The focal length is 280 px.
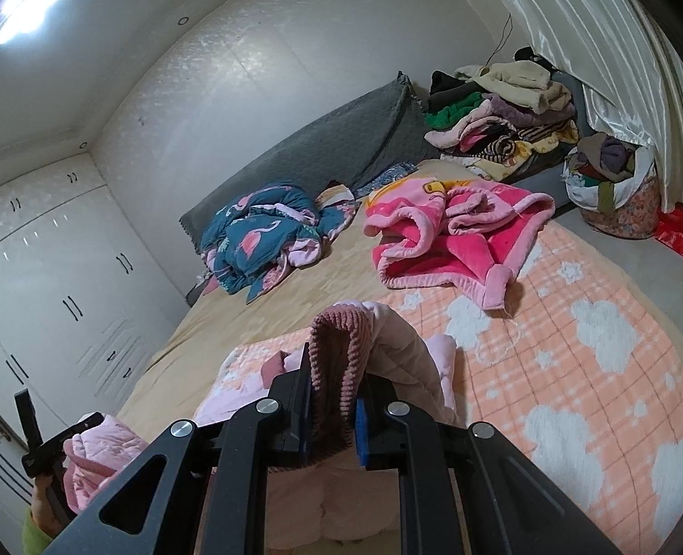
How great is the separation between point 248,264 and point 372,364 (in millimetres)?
1221

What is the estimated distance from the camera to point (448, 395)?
321 mm

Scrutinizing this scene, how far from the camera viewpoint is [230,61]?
1659mm

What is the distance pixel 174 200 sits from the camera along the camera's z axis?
2260 millimetres

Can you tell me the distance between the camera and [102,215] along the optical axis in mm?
2062

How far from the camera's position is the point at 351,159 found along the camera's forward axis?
181.2cm

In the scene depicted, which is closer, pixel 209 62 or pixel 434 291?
pixel 434 291

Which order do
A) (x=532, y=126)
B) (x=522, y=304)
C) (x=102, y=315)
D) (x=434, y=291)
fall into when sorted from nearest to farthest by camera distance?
1. (x=522, y=304)
2. (x=434, y=291)
3. (x=532, y=126)
4. (x=102, y=315)

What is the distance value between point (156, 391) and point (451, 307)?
1188 mm

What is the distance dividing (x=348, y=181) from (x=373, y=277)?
1256 millimetres

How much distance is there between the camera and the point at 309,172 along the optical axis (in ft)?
6.217

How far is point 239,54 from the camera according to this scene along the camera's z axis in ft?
5.339

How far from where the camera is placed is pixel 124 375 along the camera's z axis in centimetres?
177.1

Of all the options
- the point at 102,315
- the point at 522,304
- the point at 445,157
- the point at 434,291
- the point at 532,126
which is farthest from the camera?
the point at 102,315

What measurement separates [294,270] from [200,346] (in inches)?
21.72

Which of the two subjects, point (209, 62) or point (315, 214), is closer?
point (315, 214)

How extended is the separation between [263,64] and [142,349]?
8.904 ft

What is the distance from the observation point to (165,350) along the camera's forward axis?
1.318m

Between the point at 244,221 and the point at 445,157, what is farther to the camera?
the point at 445,157

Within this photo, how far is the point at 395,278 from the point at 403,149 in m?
1.373

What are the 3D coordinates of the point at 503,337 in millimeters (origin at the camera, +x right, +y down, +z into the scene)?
(264, 95, 391)

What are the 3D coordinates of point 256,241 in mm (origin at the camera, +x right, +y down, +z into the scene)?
(-394, -169, 1247)

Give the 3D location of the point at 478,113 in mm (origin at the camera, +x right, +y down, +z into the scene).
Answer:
(730, -869, 1162)
